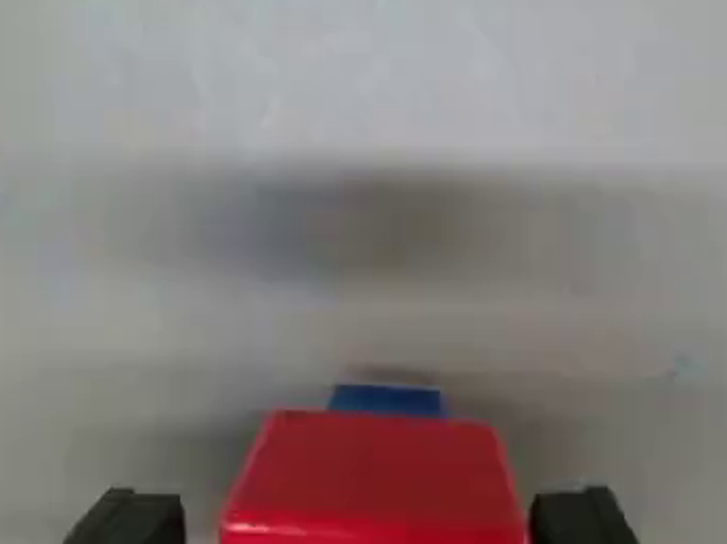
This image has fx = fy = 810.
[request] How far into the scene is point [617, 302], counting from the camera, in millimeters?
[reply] 227 millimeters
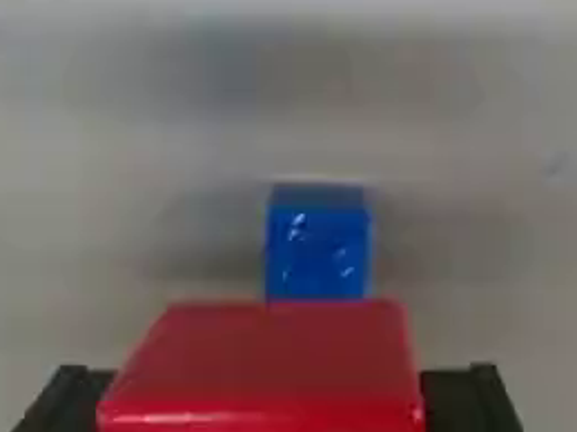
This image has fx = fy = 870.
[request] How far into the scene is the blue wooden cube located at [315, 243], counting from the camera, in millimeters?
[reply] 267 millimeters
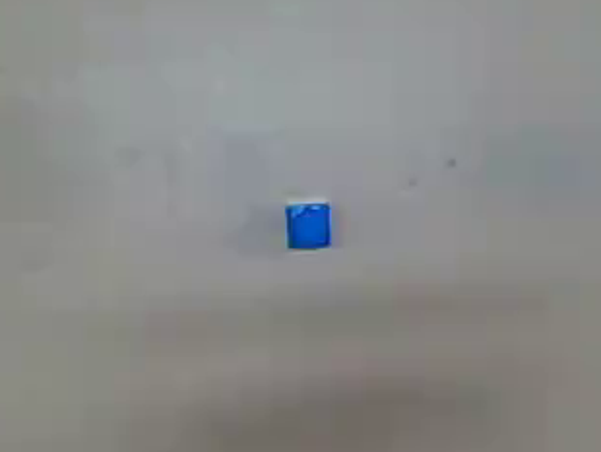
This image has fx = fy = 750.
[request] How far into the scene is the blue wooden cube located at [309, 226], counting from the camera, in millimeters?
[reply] 536 millimeters
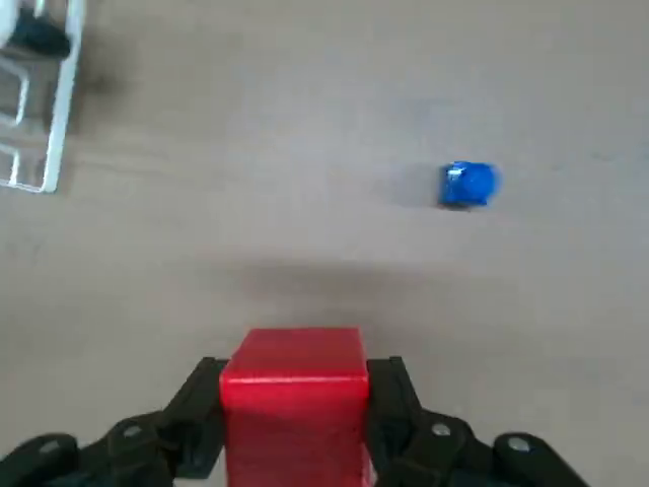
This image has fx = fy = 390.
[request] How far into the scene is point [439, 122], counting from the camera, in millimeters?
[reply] 326 millimeters
